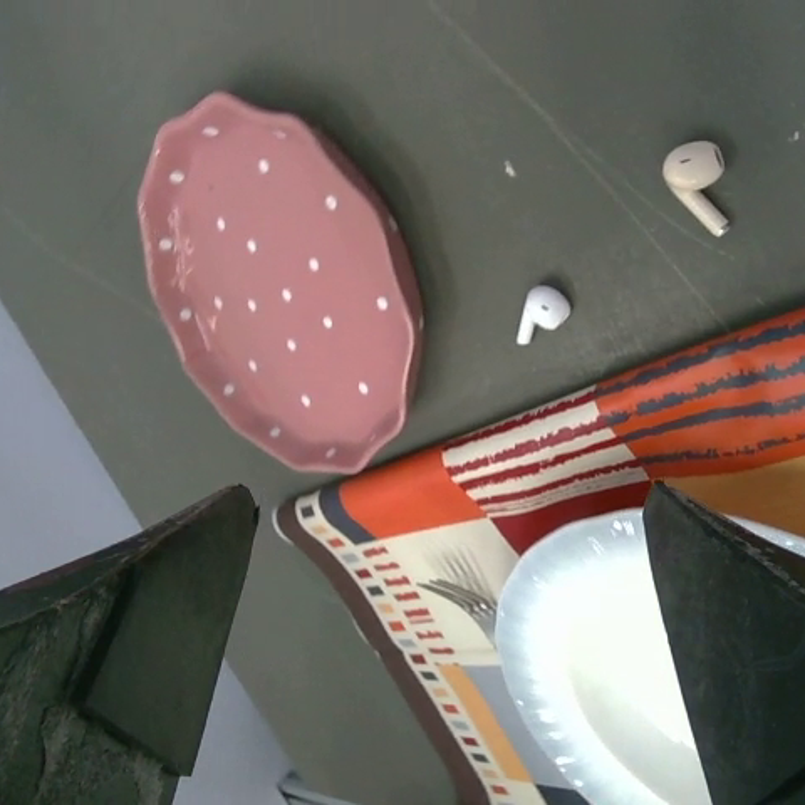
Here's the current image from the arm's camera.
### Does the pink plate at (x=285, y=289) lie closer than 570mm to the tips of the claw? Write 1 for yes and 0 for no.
1

